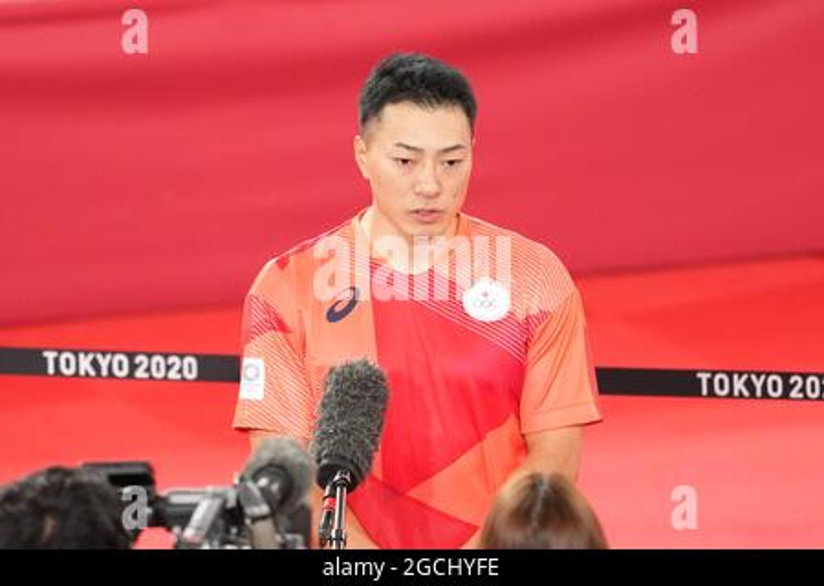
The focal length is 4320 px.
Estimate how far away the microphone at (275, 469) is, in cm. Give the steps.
Edges: (255, 448), (308, 495)
Actual size parallel to the image plane ~ 9.6 cm
Size in the image = sqrt((308 - 255)**2 + (495 - 448)**2) = 71 px
Depth = focal length * actual size / size in the image = 4320 * 9.6 / 71 = 584.1 cm
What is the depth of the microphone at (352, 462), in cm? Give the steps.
Edges: (362, 359), (325, 547)
Actual size parallel to the image plane ~ 30.0 cm
Size in the image = sqrt((362 - 325)**2 + (547 - 359)**2) = 192 px
Depth = focal length * actual size / size in the image = 4320 * 30.0 / 192 = 675.0 cm
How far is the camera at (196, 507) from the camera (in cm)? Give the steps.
Edges: (83, 464), (308, 545)
Actual size parallel to the image plane ~ 31.5 cm
Size in the image = sqrt((308 - 83)**2 + (545 - 464)**2) = 239 px
Depth = focal length * actual size / size in the image = 4320 * 31.5 / 239 = 569.4 cm
